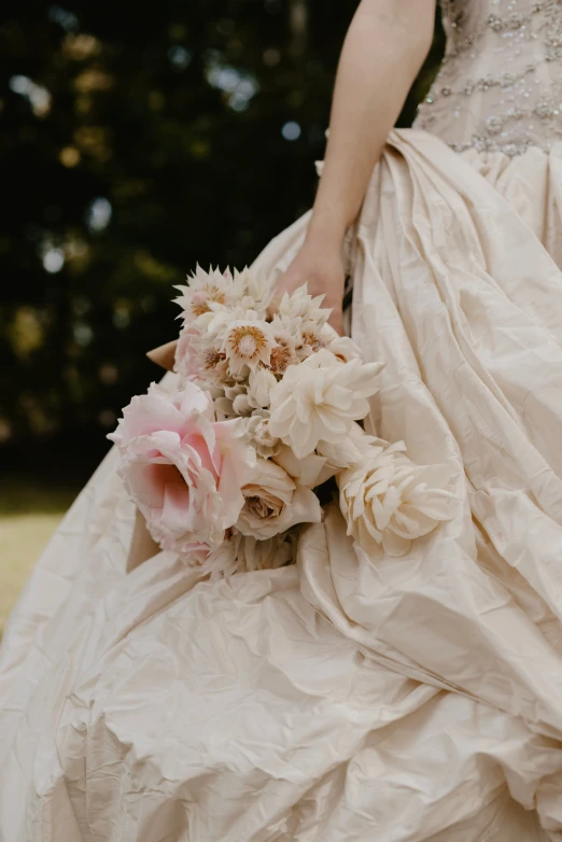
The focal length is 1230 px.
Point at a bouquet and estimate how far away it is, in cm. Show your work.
Position in the image: (267, 435)
Opposite edges: (177, 367), (409, 545)
Size in the image = √((409 − 177)² + (545 − 367)²) = 292 px
Actual size ≈ 29.1 cm
Depth = focal length × actual size / size in the image = 1230 × 29.1 / 292 = 122.6 cm
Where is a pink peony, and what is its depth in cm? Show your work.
Position in the image: (184, 466)
Opposite edges: (158, 387), (210, 546)
Size in the image = √((210 − 158)² + (546 − 387)²) = 167 px
Actual size ≈ 16.2 cm
Depth = focal length × actual size / size in the image = 1230 × 16.2 / 167 = 119.3 cm
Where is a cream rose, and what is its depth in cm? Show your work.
Position in the image: (275, 503)
Opposite edges: (244, 503), (319, 502)
Size in the image = √((319 − 244)² + (503 − 502)²) = 75 px
Actual size ≈ 7.5 cm
Depth = focal length × actual size / size in the image = 1230 × 7.5 / 75 = 123.0 cm
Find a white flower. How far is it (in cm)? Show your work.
Position in the image: (393, 500)
Opposite edges: (341, 510), (448, 488)
Size in the image = √((448 − 341)² + (510 − 488)²) = 109 px
Actual size ≈ 10.6 cm
Depth = focal length × actual size / size in the image = 1230 × 10.6 / 109 = 119.6 cm
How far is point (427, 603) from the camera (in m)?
1.14
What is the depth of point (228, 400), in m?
1.29
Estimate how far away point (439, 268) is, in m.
1.35
